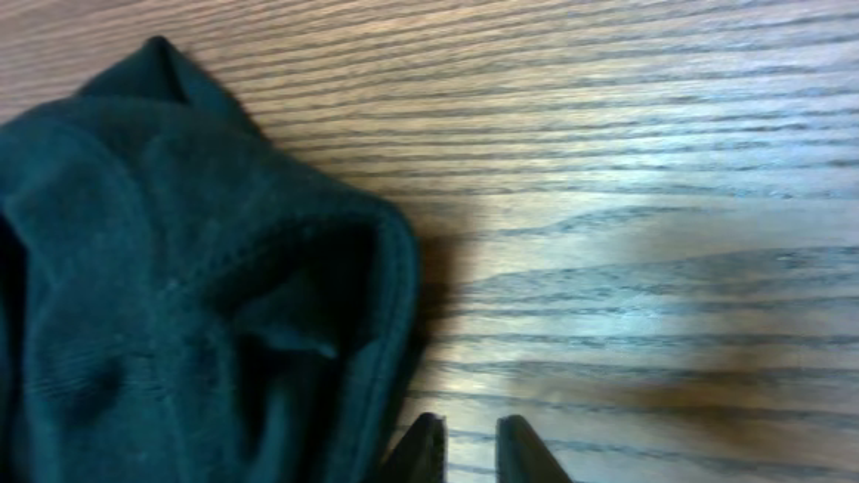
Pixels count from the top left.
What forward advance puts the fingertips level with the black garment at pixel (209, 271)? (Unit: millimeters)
About 35 millimeters.
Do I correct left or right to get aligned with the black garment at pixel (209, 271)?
Left.
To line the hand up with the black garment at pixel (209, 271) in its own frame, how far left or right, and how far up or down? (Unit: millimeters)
Left 64 millimeters, up 20 millimeters.
